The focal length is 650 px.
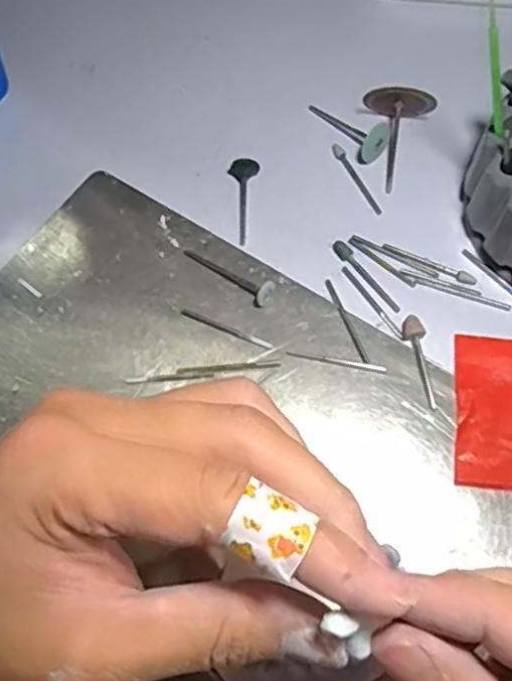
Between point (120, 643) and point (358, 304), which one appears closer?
point (120, 643)

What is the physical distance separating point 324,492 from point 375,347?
0.13 m

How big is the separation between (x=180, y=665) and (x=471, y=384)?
0.559 feet

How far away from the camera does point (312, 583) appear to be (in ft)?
0.48

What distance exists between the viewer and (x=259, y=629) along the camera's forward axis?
0.518 ft

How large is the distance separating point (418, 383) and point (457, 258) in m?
0.07

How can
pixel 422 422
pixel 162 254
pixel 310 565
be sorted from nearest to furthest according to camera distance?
1. pixel 310 565
2. pixel 422 422
3. pixel 162 254

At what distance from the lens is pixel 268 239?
1.008 ft

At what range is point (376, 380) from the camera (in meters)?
0.28

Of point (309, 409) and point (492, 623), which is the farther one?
point (309, 409)

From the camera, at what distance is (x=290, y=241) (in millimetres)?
306

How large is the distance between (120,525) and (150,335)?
0.15m

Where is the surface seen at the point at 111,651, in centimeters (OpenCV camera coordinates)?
(-3.4, 7.3, 15.5)

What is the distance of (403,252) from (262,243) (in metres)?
0.07

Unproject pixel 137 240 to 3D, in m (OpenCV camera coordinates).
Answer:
(-0.055, -0.047, 0.309)

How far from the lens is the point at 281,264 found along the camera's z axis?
0.30 m

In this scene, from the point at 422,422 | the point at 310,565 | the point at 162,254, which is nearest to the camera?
the point at 310,565

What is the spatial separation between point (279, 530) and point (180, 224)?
0.643 feet

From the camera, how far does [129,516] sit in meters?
0.15

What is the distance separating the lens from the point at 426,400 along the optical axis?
0.28m

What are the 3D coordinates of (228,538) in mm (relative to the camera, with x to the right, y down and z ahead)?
(-6, 44, 146)

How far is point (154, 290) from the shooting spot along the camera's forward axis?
0.30 meters

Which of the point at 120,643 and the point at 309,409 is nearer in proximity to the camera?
the point at 120,643
